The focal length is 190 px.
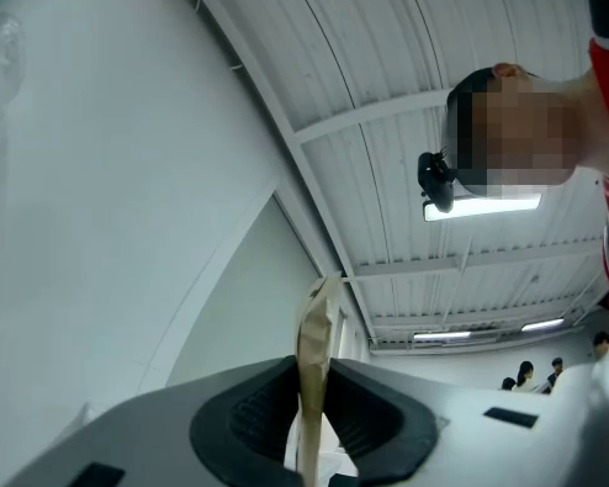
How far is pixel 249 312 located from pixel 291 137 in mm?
1370

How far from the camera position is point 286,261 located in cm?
169.9

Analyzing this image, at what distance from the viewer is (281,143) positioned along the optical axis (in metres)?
1.605

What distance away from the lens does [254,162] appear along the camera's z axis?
48.16 inches

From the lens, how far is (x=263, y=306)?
51.27 inches

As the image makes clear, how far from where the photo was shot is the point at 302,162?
1.564 metres

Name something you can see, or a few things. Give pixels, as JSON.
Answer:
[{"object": "packet", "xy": [317, 322]}]

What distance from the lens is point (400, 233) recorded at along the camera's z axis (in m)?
2.071

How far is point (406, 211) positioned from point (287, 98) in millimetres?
1566

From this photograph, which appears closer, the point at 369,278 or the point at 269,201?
the point at 269,201

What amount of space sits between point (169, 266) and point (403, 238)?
2.281 meters

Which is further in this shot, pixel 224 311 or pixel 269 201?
pixel 269 201

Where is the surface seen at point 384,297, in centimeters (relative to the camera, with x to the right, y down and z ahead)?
(143.6, 95.7, 308.4)

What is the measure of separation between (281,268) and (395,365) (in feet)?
15.583

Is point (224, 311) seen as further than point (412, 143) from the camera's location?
No

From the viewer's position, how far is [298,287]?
6.028ft

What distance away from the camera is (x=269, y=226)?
153.9 cm

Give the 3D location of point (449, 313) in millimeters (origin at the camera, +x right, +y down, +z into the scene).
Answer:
(2937, 1348, 2999)
